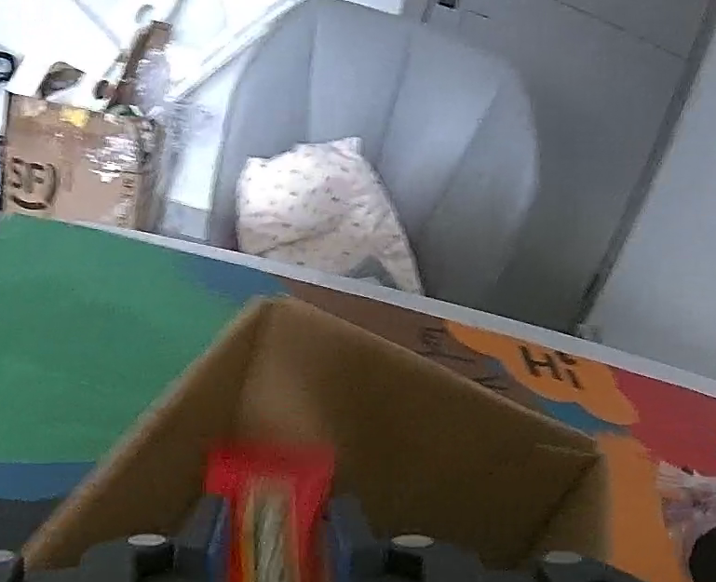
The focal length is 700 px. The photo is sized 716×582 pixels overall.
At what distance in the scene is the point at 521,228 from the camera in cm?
103.1

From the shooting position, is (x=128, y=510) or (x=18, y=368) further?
(x=18, y=368)

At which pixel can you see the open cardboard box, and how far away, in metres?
(356, 431), 0.293 metres

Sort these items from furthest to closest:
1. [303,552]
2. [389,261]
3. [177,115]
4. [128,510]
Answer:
[177,115] → [389,261] → [128,510] → [303,552]

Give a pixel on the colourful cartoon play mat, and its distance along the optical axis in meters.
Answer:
(30,319), 0.388 meters

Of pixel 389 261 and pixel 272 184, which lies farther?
pixel 389 261

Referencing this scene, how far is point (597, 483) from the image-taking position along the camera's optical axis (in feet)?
0.82

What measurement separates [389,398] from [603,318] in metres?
2.00

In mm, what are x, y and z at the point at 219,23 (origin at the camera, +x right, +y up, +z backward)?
(-358, 727, -1751)

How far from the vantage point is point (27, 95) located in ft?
5.24

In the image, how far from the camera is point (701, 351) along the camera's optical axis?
1.56 m

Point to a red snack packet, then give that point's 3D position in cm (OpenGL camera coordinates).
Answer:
(272,552), at (-1.7, -5.4, -13.5)

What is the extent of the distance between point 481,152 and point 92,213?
1128 millimetres

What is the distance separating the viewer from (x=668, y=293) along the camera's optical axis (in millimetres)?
1781

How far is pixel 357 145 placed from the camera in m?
1.04

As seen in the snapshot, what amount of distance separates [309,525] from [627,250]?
2139 millimetres

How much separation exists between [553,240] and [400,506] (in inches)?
77.15

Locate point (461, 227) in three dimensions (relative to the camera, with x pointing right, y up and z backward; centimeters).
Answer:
(16.1, 9.9, -106.6)

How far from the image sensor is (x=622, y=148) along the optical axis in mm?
1991

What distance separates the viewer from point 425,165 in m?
1.08
